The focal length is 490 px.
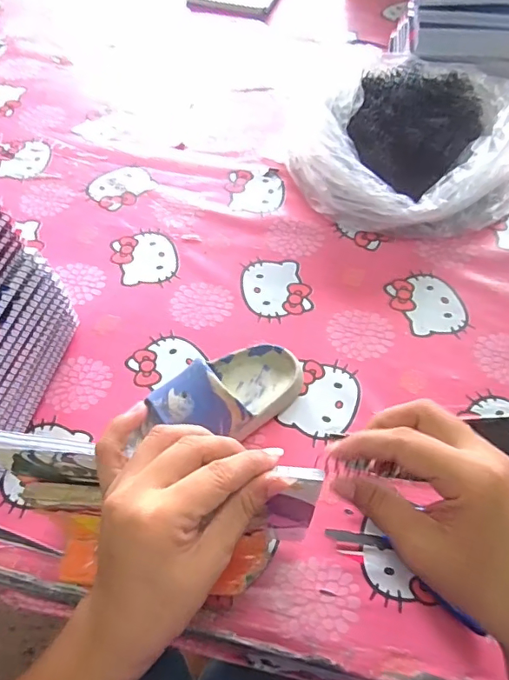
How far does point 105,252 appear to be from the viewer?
576 millimetres

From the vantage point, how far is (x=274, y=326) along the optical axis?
0.51 m

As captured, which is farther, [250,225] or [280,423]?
[250,225]

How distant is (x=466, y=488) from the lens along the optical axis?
8.57 inches

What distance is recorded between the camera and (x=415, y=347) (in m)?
0.49

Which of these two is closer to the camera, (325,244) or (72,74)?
(325,244)

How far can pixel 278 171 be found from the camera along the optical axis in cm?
64.8

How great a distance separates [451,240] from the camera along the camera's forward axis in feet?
1.90

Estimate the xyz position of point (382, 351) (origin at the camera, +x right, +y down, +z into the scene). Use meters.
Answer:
(0.129, 0.013, 0.491)

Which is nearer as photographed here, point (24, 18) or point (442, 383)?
point (442, 383)

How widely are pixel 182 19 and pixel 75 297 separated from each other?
621 millimetres

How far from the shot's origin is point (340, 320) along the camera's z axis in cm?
51.5

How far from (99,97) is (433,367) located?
0.62m

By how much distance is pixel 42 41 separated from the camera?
0.85 metres

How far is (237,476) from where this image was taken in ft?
0.80

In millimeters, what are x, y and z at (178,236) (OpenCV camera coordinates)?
(-91, -122, 592)

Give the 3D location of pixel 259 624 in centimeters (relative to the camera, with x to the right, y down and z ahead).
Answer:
(0.4, 21.5, 35.0)

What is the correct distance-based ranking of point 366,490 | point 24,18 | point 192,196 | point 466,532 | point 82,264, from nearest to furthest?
point 466,532, point 366,490, point 82,264, point 192,196, point 24,18

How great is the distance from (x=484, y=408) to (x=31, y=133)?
0.69 m

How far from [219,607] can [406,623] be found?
143 millimetres

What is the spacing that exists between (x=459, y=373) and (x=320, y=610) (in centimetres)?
25.8

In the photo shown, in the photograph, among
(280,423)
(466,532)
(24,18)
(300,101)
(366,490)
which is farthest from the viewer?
(24,18)

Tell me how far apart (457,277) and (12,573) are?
0.52 metres
